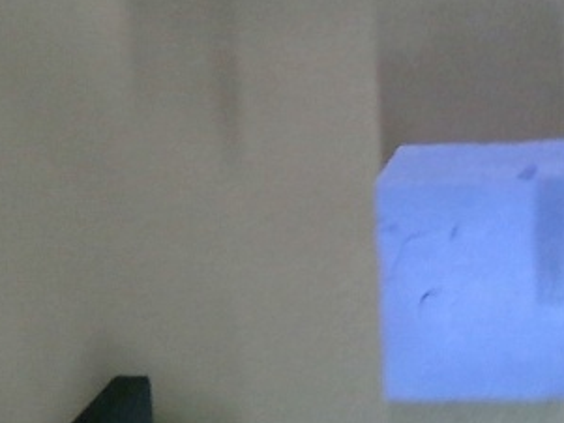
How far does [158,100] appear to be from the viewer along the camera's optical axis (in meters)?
0.26

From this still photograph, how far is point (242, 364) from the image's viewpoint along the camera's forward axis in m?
0.28

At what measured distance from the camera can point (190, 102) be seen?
259 millimetres

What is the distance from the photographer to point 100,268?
28.2cm

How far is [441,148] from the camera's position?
0.755ft

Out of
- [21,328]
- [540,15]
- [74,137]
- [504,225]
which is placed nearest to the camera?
[504,225]

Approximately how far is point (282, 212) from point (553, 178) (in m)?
0.11

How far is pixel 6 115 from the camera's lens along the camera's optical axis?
0.911 feet

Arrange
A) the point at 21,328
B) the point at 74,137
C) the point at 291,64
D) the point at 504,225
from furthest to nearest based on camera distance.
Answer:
the point at 21,328
the point at 74,137
the point at 291,64
the point at 504,225

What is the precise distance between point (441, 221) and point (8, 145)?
170mm

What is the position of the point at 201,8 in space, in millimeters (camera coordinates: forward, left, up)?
(250, 27, 69)

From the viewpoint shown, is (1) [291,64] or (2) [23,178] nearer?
(1) [291,64]

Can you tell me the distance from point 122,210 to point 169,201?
18 mm

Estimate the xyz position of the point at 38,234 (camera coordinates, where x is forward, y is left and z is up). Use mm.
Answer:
(285, 87, -8)

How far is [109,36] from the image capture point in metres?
0.26

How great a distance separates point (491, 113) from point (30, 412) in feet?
0.68

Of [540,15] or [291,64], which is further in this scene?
[291,64]

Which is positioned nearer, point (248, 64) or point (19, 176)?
point (248, 64)

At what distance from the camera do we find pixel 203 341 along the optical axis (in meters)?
0.28

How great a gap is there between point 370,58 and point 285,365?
0.377 feet

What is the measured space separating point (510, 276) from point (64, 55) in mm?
173

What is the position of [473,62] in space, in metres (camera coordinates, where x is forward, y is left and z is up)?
(0.230, -0.063, 0.049)

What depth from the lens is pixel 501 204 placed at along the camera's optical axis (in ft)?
0.59
